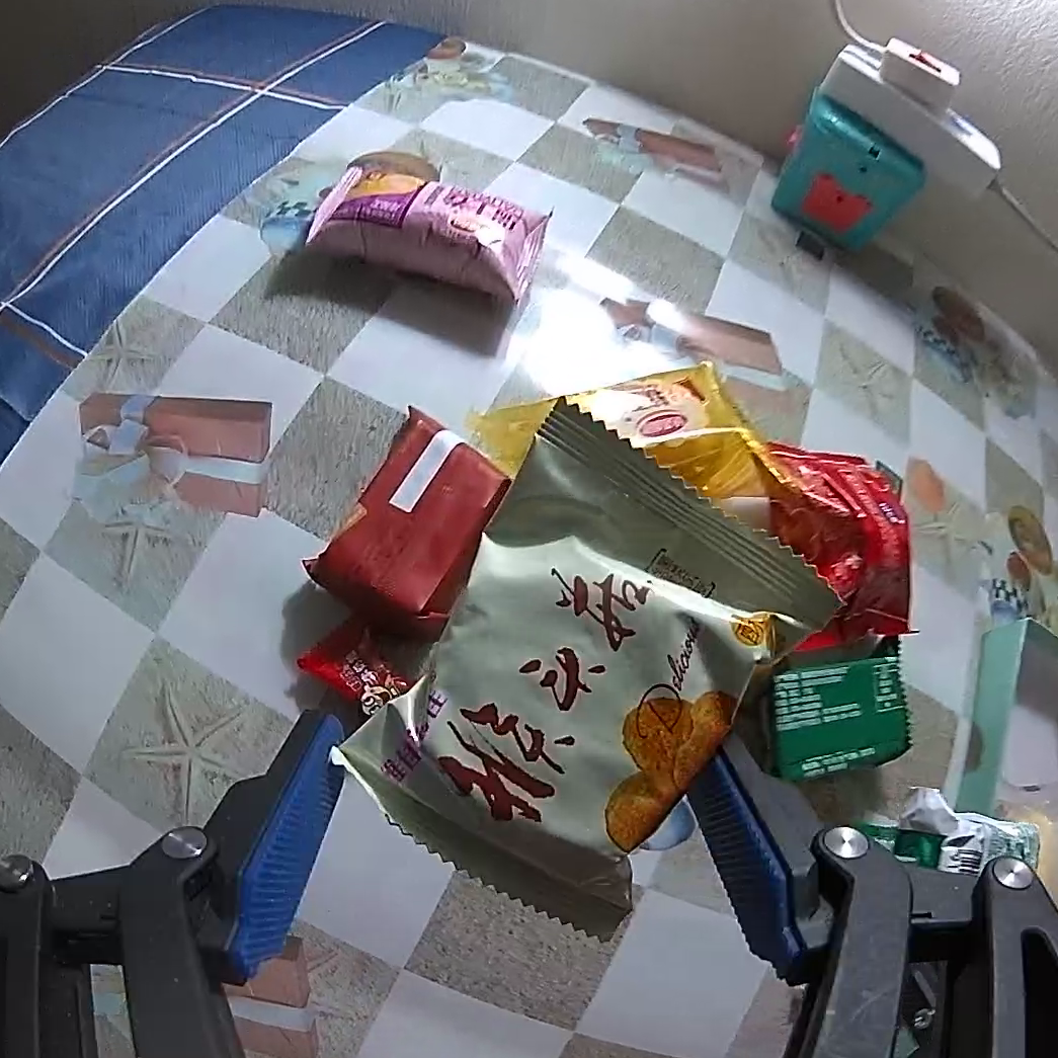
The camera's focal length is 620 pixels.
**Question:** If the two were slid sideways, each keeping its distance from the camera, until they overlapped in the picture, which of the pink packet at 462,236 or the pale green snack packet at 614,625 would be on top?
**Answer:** the pale green snack packet

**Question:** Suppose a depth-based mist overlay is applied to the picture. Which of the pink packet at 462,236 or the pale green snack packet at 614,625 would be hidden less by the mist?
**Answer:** the pale green snack packet

